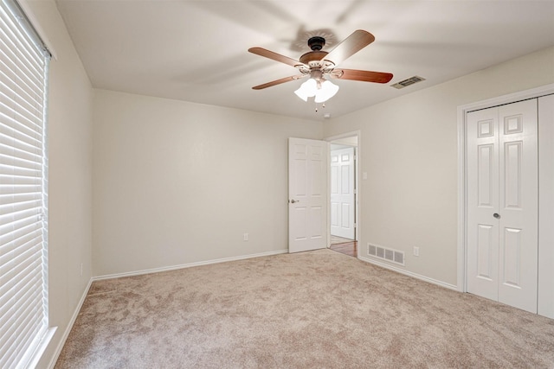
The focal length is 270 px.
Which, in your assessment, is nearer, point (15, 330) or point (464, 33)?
point (15, 330)

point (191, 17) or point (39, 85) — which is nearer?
point (39, 85)

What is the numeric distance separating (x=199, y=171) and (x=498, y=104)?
3806 millimetres

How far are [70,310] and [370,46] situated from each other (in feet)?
11.4

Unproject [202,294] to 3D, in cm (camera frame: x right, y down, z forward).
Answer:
(-83, 123, 299)

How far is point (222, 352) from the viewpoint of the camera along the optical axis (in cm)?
195

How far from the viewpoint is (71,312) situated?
2295mm

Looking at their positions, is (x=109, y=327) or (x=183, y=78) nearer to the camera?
(x=109, y=327)

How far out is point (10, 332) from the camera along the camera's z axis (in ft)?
4.20

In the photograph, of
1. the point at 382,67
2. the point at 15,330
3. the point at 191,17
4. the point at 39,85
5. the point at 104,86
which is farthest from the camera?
the point at 104,86

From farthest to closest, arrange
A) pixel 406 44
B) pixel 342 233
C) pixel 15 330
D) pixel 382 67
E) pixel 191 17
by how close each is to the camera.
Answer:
pixel 342 233
pixel 382 67
pixel 406 44
pixel 191 17
pixel 15 330

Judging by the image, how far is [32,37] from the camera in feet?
4.89

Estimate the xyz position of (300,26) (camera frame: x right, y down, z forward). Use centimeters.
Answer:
(19, -126, 212)

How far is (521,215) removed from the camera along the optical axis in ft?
8.74

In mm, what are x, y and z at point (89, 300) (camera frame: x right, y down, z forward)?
(-1980, 1226, 2822)

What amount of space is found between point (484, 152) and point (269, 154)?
3.00m

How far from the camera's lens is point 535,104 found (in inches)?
102

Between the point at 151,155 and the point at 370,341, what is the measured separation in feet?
11.3

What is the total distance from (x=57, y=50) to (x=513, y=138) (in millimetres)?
4091

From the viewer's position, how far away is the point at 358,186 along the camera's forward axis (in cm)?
443

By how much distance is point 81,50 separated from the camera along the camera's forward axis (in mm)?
2496

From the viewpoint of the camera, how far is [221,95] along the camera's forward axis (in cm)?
374

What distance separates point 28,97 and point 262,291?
2.63 m
